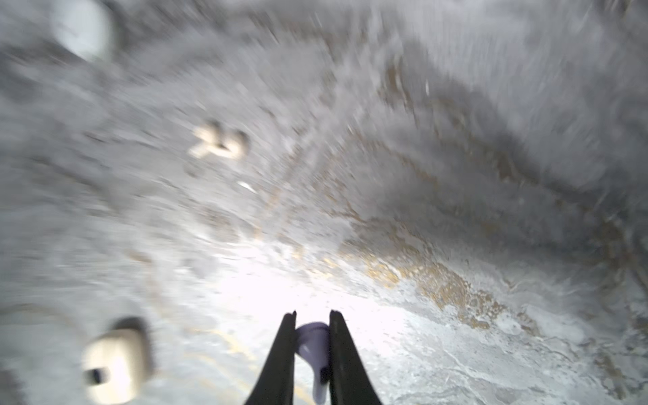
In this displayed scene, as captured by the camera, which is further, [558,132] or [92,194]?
[92,194]

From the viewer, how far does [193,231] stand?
19.8cm

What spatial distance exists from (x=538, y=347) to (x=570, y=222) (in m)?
0.084

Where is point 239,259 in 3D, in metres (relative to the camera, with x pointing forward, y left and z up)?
(0.192, 0.062, -0.050)

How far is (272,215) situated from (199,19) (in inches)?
6.95

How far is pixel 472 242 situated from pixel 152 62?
0.305 meters

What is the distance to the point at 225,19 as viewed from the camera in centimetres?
19.7

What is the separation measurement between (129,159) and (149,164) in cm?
2.2

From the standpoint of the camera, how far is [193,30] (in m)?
0.202

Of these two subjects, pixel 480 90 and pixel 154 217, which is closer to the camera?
pixel 480 90

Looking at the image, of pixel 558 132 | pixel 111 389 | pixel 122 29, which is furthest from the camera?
pixel 122 29

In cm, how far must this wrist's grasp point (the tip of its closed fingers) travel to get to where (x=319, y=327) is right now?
0.6

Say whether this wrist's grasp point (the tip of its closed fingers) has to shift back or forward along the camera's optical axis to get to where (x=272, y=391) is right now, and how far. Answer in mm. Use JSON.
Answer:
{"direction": "back", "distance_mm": 36}

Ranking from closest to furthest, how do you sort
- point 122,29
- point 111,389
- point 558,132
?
point 558,132, point 111,389, point 122,29

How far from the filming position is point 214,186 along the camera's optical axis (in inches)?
7.73

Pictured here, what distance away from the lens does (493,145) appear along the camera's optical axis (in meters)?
0.165

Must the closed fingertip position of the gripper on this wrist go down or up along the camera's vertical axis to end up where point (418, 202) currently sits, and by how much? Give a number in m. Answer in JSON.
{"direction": "up", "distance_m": 0.046}

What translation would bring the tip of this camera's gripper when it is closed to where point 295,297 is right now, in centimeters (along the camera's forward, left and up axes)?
(9.0, 1.3, -2.6)

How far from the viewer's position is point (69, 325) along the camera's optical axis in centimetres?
21.5

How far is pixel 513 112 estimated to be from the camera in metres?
0.164

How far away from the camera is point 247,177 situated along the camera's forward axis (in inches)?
7.56

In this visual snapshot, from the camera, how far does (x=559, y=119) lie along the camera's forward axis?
6.28 inches

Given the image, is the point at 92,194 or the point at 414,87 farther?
the point at 92,194

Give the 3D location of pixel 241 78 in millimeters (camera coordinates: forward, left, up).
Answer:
(194, 61, 95)

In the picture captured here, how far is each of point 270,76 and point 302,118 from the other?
44mm

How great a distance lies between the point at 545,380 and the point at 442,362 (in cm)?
6.6

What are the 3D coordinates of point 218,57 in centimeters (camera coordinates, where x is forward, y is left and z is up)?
(19.8, 8.1, 11.4)
